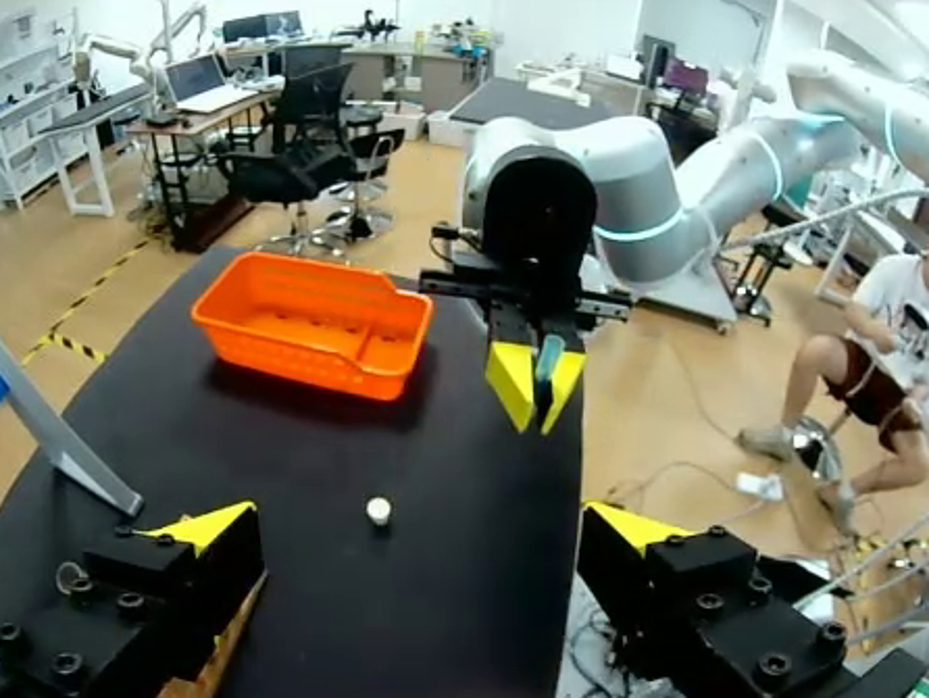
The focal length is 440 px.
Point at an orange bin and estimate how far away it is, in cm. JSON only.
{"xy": [305, 321], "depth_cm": 63.8}
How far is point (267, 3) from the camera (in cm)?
405.3
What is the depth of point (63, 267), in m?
2.021
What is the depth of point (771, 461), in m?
1.355
